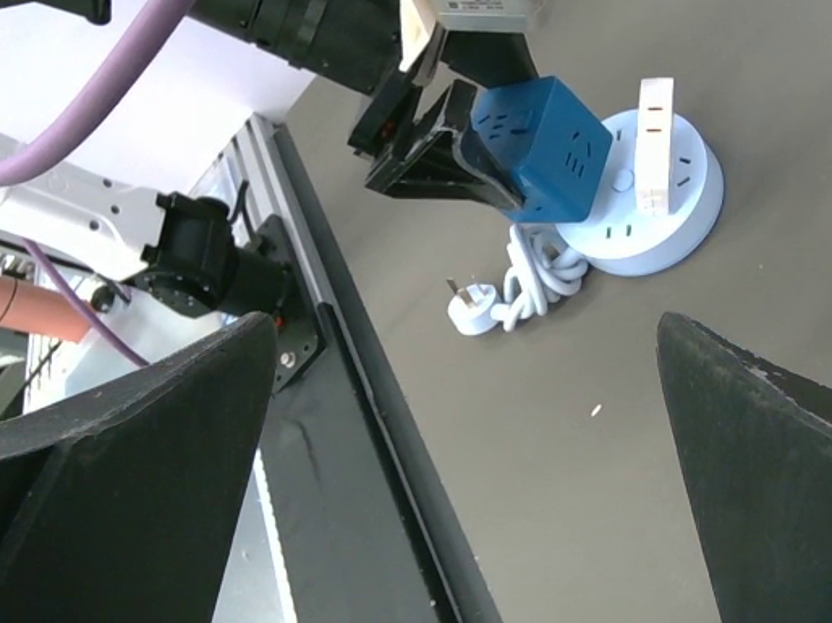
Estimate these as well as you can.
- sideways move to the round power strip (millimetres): right: 85
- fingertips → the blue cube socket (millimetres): 191
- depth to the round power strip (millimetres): 360
